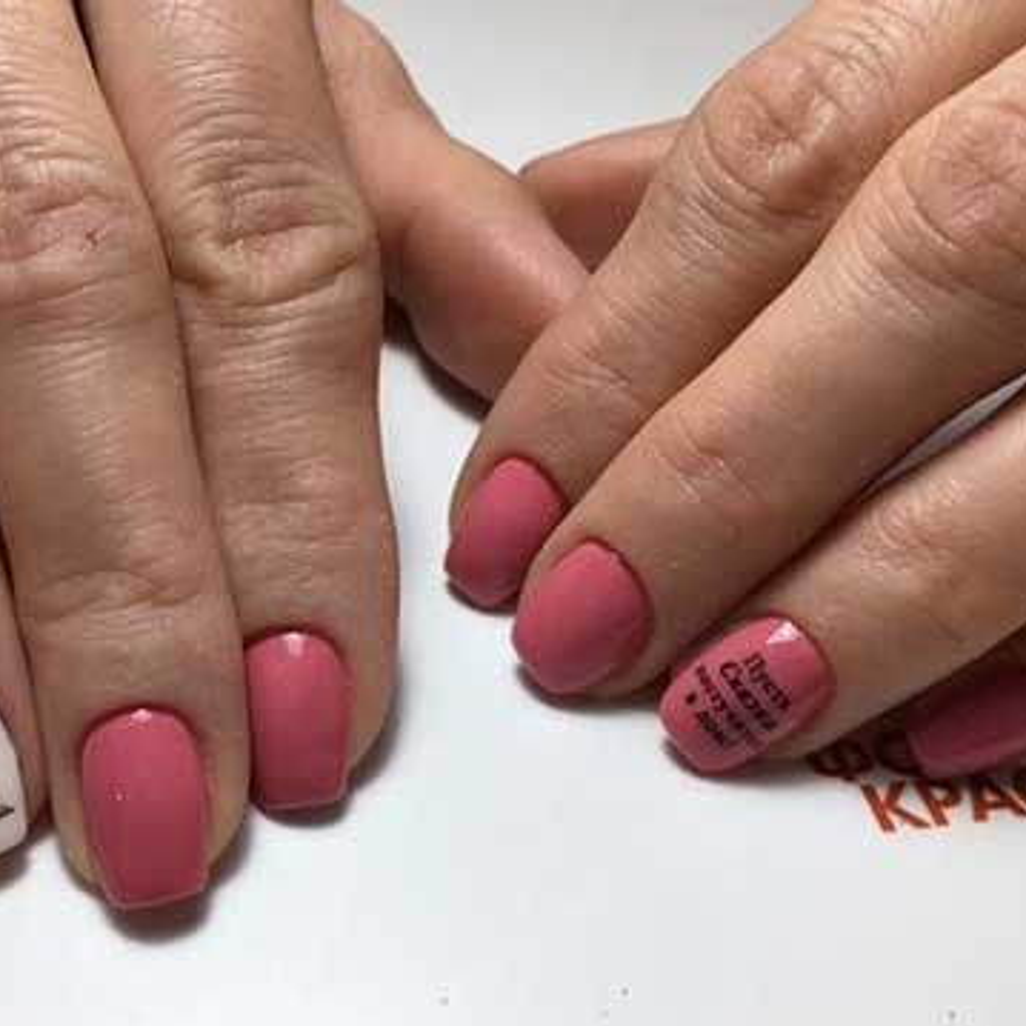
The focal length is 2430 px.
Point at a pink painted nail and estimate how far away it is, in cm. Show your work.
Location: (147, 810)
Endpoints: (138, 710), (155, 904)
Apparent size = √((155 − 138)² + (904 − 710)²) = 195 px
Real size ≈ 1.4 cm
Distance from the camera = focal length × real size ÷ apparent size = 2430 × 1.4 ÷ 195 = 17.4 cm
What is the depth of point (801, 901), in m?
0.183
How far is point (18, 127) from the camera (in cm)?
18.6
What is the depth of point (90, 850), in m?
0.182
